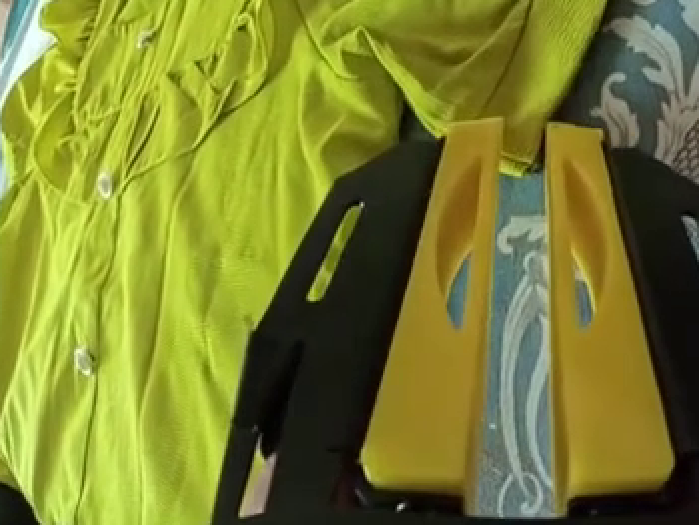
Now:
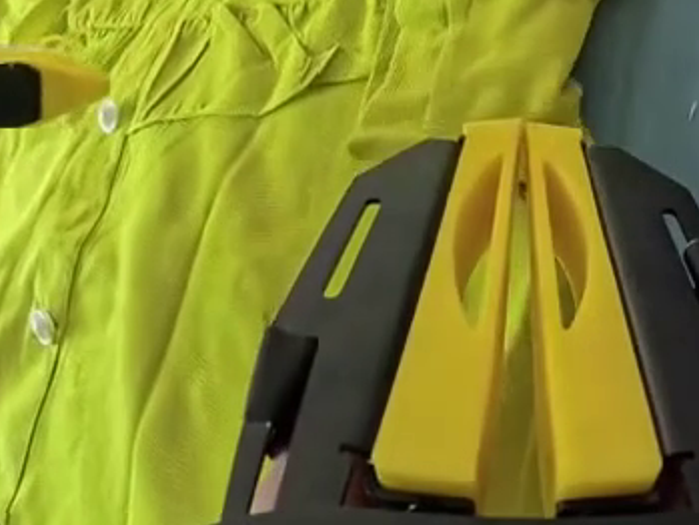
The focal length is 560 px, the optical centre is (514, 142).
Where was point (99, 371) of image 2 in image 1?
[119, 383]
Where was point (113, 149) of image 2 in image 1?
[113, 210]
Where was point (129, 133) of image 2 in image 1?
[120, 194]
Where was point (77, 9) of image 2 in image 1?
[78, 110]
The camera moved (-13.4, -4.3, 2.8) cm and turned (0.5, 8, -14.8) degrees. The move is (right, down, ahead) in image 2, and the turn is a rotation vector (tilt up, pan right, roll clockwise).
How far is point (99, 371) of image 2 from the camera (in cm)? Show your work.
Same point in image 1: (119, 383)
Lens distortion: too large to triangulate
Depth ≈ 27.1 cm
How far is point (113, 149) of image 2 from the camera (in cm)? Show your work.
Same point in image 1: (113, 210)
Lens distortion: too large to triangulate
Depth ≈ 34.7 cm
